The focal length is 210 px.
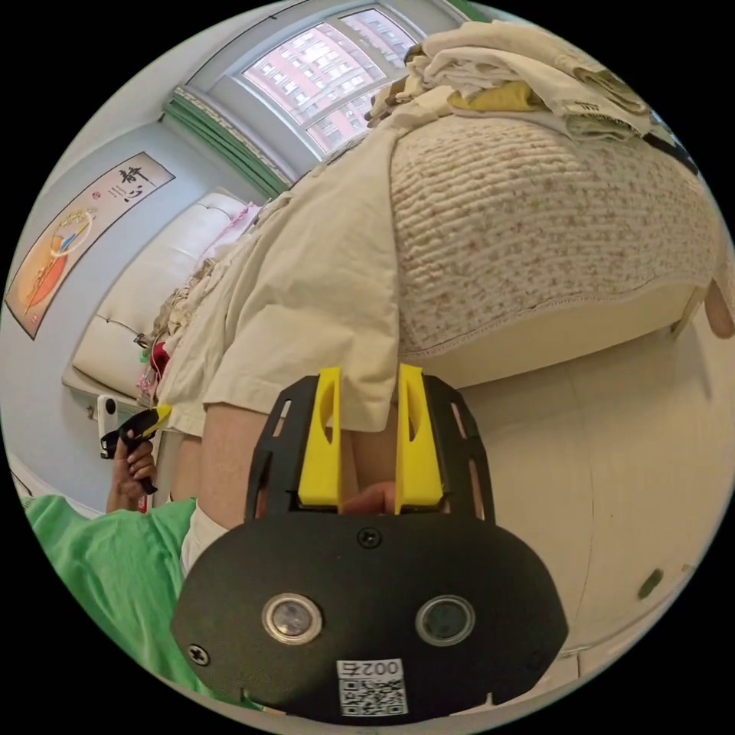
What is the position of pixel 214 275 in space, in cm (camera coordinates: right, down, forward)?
(-50.2, -31.4, 54.0)

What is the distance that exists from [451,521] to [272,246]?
0.331m

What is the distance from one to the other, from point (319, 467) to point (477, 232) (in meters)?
0.216

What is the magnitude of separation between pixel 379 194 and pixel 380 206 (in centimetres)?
1.5

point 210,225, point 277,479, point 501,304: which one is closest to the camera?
point 277,479

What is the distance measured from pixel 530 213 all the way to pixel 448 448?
22.0 centimetres

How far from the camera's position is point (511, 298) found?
0.209 m

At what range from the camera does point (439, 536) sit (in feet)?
0.143

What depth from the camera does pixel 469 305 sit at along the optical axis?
21.9cm

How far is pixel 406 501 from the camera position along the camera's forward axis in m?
0.059

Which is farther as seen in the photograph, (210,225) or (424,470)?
(210,225)

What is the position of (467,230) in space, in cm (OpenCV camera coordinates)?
(8.7, -12.9, 15.7)

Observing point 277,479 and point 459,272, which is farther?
point 459,272

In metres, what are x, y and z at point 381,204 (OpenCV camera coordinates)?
(0.010, -0.162, 0.169)

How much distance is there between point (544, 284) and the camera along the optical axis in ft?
0.617

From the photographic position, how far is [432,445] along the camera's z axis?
0.243 feet

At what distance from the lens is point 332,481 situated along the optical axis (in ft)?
0.207

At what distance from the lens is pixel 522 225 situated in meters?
0.143

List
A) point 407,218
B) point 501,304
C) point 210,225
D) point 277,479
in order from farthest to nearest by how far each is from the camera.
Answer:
point 210,225
point 501,304
point 407,218
point 277,479

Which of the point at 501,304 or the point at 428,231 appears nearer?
the point at 428,231

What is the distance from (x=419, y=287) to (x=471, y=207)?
3.67 inches

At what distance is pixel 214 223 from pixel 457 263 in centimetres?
214.5

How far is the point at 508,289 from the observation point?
0.656ft
